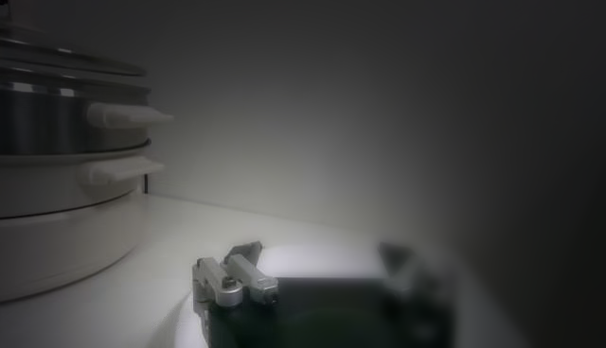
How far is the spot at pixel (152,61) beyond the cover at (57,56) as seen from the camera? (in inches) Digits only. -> 13.3
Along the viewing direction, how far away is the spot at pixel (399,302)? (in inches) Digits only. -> 5.8
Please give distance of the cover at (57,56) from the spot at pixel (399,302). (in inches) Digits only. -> 14.2
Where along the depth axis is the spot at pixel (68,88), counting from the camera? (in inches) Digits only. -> 11.3
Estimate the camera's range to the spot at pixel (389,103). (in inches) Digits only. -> 21.9
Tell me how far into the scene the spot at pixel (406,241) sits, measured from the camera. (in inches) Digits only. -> 23.0
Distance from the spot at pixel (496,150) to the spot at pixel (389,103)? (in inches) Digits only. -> 8.0
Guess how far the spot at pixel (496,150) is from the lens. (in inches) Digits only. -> 21.3
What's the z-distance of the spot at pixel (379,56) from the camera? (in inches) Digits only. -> 21.5
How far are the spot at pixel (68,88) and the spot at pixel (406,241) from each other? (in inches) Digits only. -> 21.5
